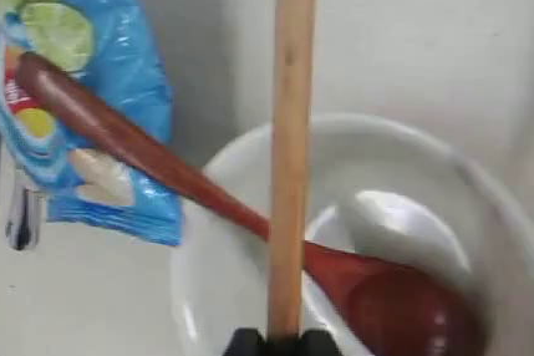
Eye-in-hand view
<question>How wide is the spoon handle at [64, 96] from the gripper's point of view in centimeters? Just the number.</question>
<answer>1.2</answer>
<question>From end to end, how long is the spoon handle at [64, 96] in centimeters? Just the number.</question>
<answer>8.9</answer>
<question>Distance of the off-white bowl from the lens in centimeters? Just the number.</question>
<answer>23.2</answer>
